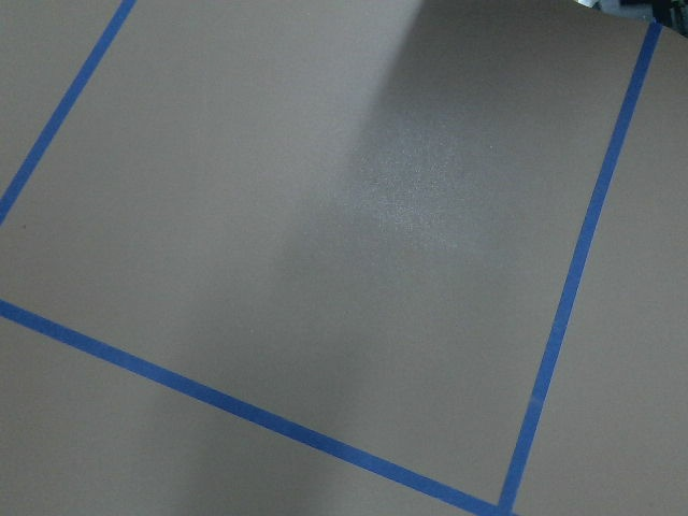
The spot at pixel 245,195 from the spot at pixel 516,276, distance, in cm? distance from the spot at pixel 245,195 to the spot at pixel 516,276 is roughly 21.0 centimeters
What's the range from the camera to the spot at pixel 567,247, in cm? The scene depth at the spot at pixel 567,247 is 37.3 centimeters.
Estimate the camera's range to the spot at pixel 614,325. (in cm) Seen from the camera, the spot at pixel 614,325 lies at a depth of 36.2 centimeters.
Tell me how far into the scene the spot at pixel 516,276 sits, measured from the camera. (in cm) In this image, the depth of the spot at pixel 516,276 is roughly 36.6 centimeters.
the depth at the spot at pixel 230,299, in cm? From the viewpoint of this photo, the spot at pixel 230,299 is 35.3 centimeters away.
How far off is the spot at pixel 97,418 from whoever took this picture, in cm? The spot at pixel 97,418 has a depth from the camera of 33.1 centimeters.
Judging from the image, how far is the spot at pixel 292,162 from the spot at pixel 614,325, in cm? A straight line from the spot at pixel 292,162 to the spot at pixel 614,325 would be 26.6 centimeters long.
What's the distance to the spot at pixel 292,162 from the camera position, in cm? In camera coordinates, the spot at pixel 292,162 has a depth of 37.7 centimeters.
